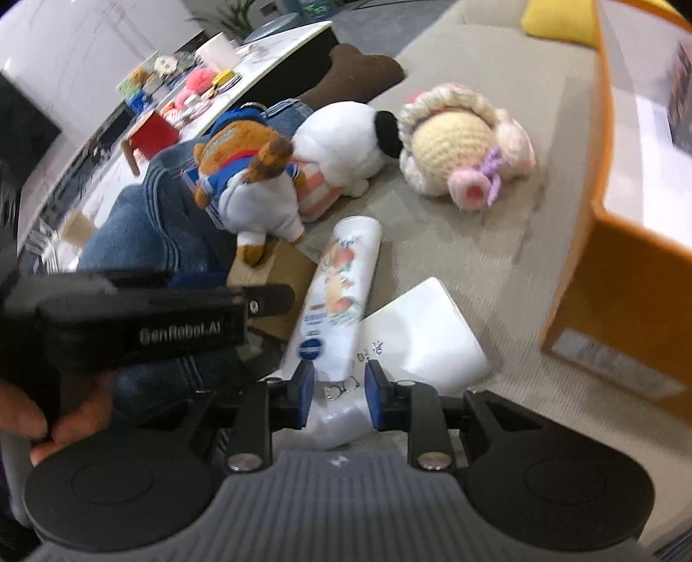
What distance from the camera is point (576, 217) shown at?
168 millimetres

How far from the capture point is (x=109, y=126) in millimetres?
1530

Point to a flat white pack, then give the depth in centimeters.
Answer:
(426, 331), 15.7 centimeters

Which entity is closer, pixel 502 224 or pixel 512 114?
pixel 502 224

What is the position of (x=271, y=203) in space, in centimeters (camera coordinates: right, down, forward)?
(-4.1, -5.1, 17.4)

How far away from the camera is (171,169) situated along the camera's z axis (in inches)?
8.86

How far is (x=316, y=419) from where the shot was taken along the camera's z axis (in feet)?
0.486

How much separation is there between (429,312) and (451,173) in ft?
0.249

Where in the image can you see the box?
(276, 276)

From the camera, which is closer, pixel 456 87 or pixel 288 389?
pixel 288 389

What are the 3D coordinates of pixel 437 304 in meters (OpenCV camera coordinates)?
(0.047, 0.006, 0.160)

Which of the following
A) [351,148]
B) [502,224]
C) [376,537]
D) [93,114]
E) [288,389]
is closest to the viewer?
[376,537]

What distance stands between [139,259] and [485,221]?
251mm

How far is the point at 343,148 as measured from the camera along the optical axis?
22.1 cm

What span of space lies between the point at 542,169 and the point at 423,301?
14.6 cm

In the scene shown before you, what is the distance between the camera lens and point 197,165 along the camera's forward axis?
0.217 meters

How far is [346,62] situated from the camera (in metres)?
0.378

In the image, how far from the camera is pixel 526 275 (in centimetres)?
17.1

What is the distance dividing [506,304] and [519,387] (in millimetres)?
48
